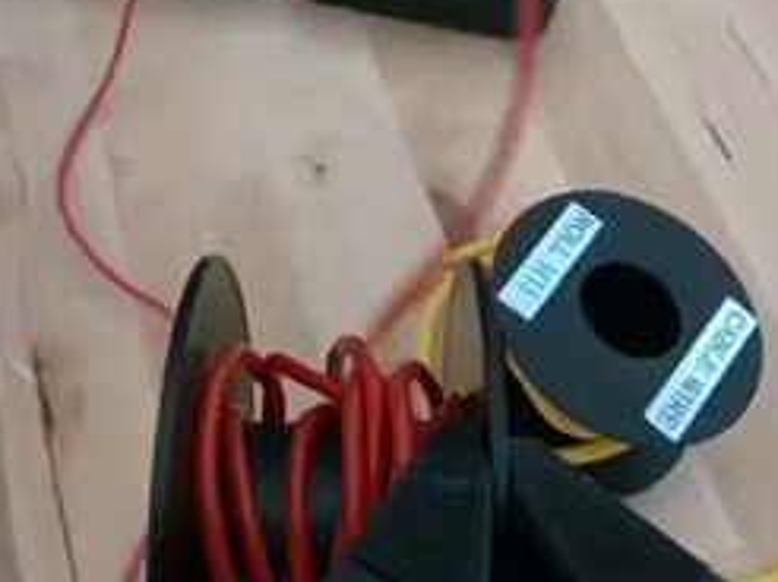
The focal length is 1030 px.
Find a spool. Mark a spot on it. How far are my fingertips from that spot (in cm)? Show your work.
Where the fingertips would meet: pixel (496, 474), depth ≈ 10.9 cm
Spool: pixel (627, 321), depth ≈ 24.3 cm
Ahead = object depth - fingertip depth = 24.3 - 10.9 = 13.4 cm
Right of the fingertips ≈ 4.4 cm
Down from the fingertips ≈ -1.3 cm
Straight-line distance = sqrt(ahead^2 + right^2 + down^2) = sqrt(13.4^2 + 4.4^2 + (-1.3)^2) = 14.2 cm
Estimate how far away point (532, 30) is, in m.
0.337
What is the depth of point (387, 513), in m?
0.083
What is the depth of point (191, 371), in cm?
12.2
